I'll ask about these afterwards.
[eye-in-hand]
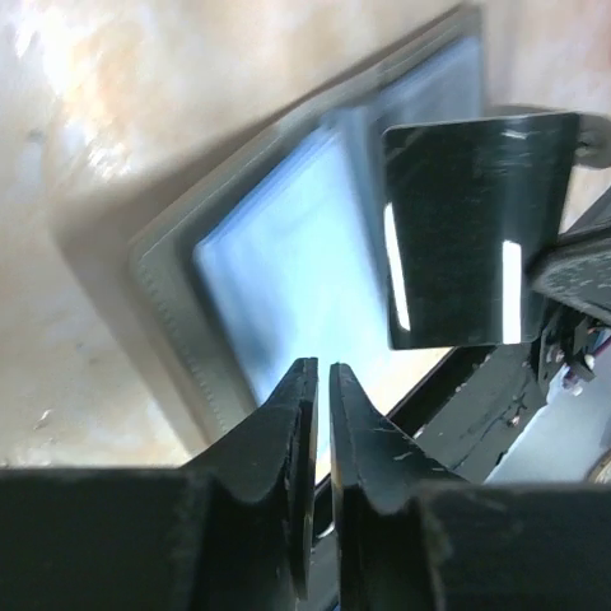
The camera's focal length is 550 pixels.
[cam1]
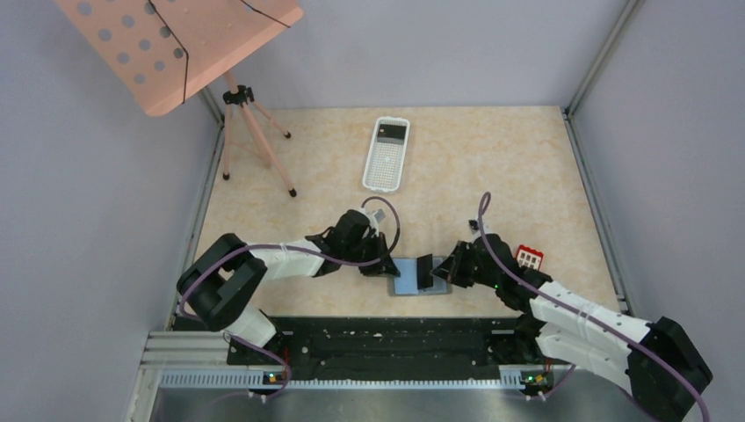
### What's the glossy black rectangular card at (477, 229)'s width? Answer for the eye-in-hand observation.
2.1 inches

